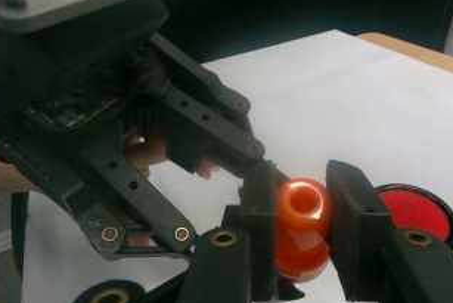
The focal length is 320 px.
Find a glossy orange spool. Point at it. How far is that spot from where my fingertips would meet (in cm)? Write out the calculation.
Where the fingertips would meet: at (297, 188), depth ≈ 11.2 cm
Glossy orange spool: at (304, 198), depth ≈ 9.0 cm
Ahead = object depth - fingertip depth = 9.0 - 11.2 = -2.2 cm
Right of the fingertips ≈ 0.0 cm
Down from the fingertips ≈ 0.2 cm
Total distance = √(ahead² + right² + down²) = √((-2.2)² + 0.0² + 0.2²) = 2.2 cm
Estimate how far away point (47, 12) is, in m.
0.066
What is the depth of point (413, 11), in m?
1.200
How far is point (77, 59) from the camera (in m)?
0.083
